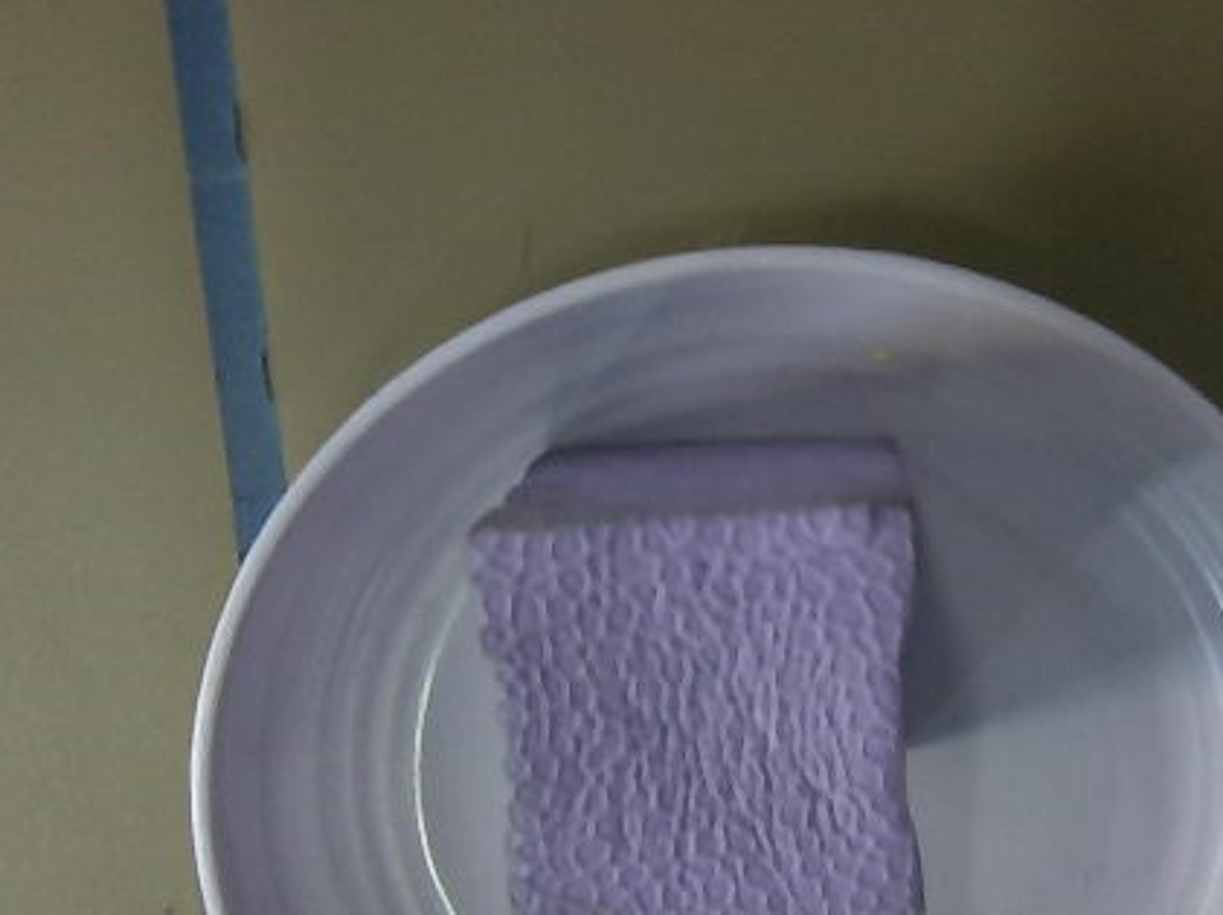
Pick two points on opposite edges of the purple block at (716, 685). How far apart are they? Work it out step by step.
Real size ≈ 5.3 cm
Endpoints: (504, 693), (902, 679)
Size in pixels = √((902 − 504)² + (693 − 679)²) = 398 px
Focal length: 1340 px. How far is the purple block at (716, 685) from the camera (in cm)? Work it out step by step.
Distance = focal length × real size ÷ size in pixels = 1340 × 5.3 ÷ 398 = 17.8 cm
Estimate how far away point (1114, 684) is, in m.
0.24
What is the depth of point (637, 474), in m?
0.21
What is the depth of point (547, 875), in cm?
18.7
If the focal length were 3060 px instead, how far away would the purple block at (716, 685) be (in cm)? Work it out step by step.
Distance = focal length × real size ÷ size in pixels = 3060 × 5.3 ÷ 398 = 40.7 cm
